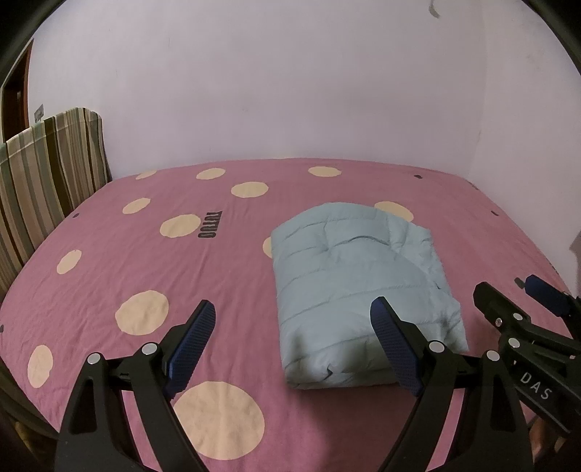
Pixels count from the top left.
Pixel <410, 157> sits 32.1in from the camera.
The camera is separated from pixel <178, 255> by 15.6in.
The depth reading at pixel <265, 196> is 22.6in.
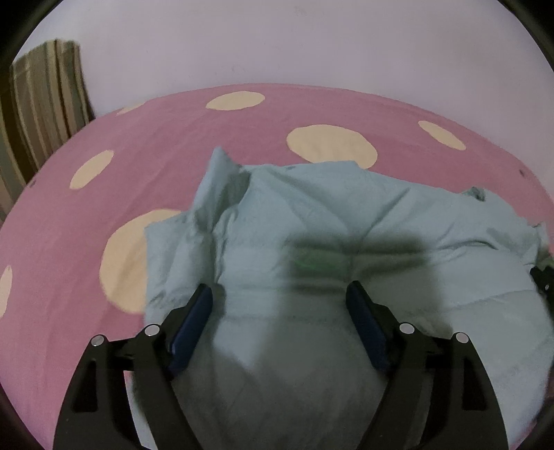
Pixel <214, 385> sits 3.4in from the camera.
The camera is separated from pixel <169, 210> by 6.8in.
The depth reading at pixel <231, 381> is 3.5in.
